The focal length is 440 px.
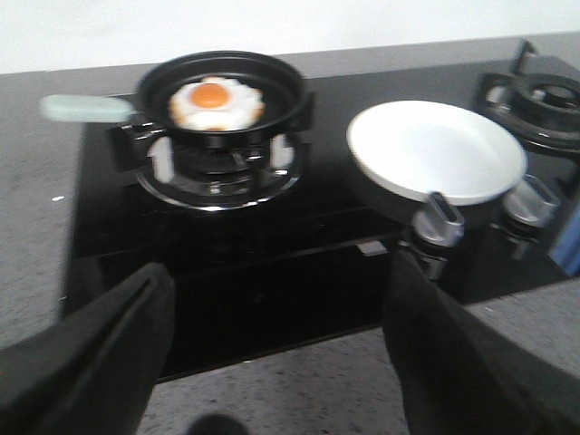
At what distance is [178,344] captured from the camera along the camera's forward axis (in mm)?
319

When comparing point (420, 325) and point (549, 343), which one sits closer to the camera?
point (420, 325)

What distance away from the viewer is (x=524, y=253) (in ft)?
1.305

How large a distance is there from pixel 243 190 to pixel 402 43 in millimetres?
498

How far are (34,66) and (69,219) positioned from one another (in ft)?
1.113

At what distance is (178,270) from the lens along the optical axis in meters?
0.370

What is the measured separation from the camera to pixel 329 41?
74.0 cm

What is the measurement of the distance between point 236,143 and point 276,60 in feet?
0.479

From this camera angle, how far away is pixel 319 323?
336mm

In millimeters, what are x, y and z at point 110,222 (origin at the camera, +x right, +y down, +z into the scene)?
(-166, 23, 411)

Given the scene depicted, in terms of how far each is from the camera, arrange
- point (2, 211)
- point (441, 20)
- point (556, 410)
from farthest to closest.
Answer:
point (441, 20)
point (2, 211)
point (556, 410)

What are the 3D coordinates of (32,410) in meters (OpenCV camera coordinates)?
(-0.036, 0.029, 0.061)

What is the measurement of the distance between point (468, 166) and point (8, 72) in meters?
0.624

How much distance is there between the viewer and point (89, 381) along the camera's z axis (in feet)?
0.242

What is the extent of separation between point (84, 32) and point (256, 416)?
1.853 ft

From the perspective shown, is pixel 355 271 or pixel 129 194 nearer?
pixel 355 271

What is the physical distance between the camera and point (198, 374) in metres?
0.305

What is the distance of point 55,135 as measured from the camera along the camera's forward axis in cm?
51.9

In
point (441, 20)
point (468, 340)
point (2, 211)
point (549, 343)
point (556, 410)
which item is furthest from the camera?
point (441, 20)

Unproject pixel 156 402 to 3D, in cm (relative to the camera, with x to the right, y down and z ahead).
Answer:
(-8.7, 13.3, 28.9)

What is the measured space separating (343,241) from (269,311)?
98 millimetres

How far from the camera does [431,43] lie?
790 mm

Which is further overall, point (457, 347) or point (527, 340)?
point (527, 340)
